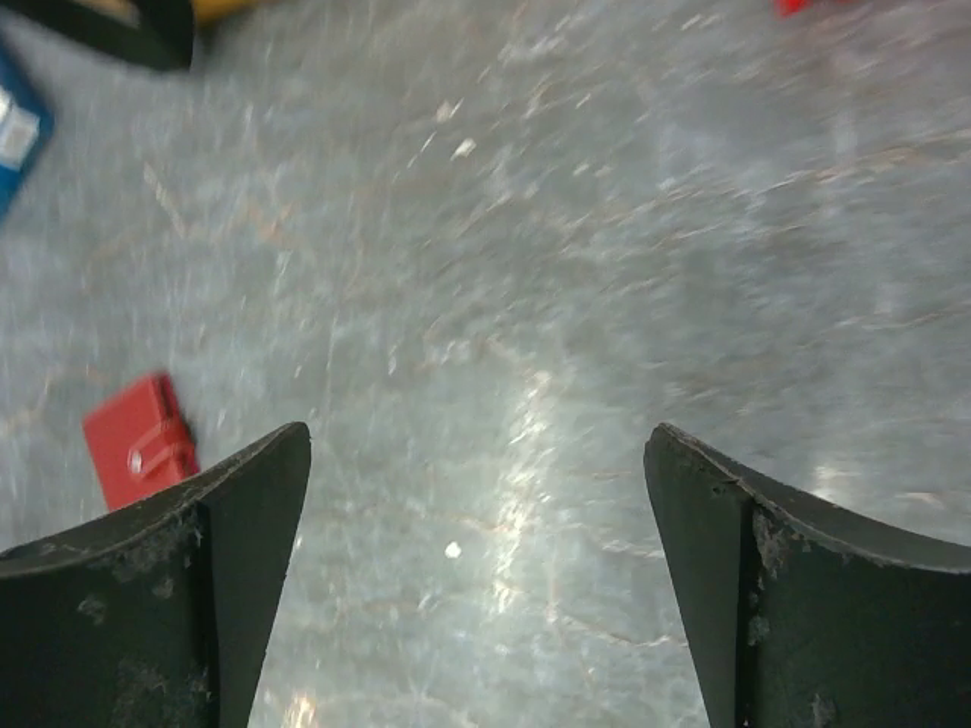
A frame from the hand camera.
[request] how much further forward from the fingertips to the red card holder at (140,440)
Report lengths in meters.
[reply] roughly 0.123 meters
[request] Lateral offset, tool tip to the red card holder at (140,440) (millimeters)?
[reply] left 214 millimeters
